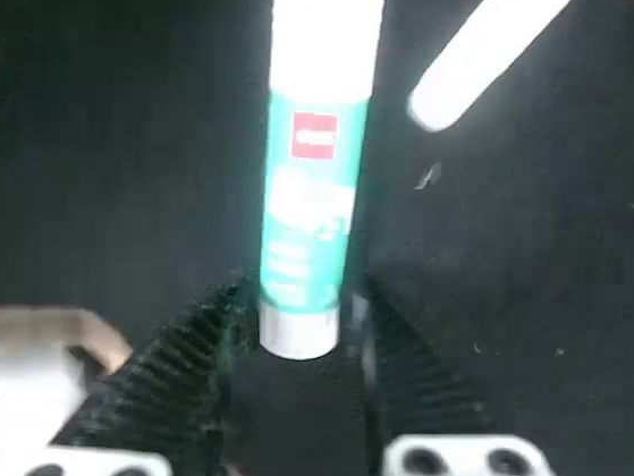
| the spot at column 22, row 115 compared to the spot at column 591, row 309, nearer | the spot at column 22, row 115 |
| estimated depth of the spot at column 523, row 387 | 5.7 inches |
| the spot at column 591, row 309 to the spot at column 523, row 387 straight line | 1.1 inches |
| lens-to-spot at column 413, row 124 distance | 5.1 inches |
